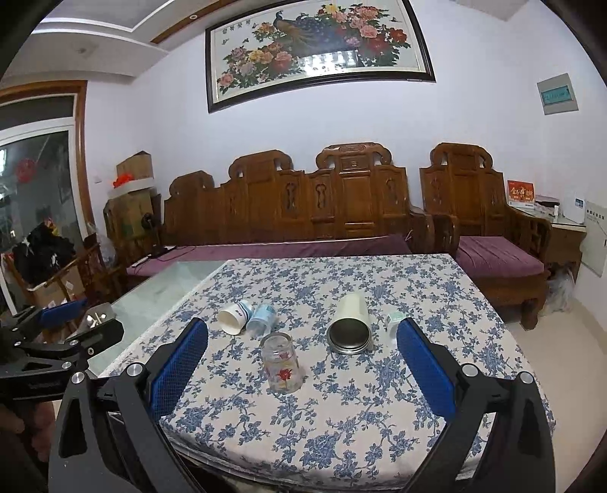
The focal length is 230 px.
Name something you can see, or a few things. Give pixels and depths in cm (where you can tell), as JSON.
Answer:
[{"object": "clear blue-print cup", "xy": [262, 321]}, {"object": "cream steel-lined tumbler", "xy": [351, 325]}, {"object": "white paper cup", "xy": [234, 317], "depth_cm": 53.2}, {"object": "small green-print cup", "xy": [393, 321]}]

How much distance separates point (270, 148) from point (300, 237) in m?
0.71

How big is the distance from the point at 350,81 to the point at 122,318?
189.4cm

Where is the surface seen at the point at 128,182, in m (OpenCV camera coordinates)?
(-1.573, -0.660, 1.603)

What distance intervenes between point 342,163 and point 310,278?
3.357 ft

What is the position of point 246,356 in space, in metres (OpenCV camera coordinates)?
(-0.123, 0.222, 0.472)

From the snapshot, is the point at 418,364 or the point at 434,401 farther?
the point at 418,364

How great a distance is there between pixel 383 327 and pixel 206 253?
1433 mm

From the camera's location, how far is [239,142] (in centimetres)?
165.3

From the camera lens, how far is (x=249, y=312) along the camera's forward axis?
1.911 ft

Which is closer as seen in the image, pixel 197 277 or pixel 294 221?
pixel 197 277

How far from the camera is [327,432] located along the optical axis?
28.3 cm

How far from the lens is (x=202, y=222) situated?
187.1 cm

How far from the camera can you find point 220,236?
1832mm

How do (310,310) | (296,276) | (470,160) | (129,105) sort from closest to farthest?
(310,310)
(296,276)
(470,160)
(129,105)

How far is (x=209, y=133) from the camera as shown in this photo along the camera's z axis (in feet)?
5.52

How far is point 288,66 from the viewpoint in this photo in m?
1.35

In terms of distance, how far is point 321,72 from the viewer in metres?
1.32
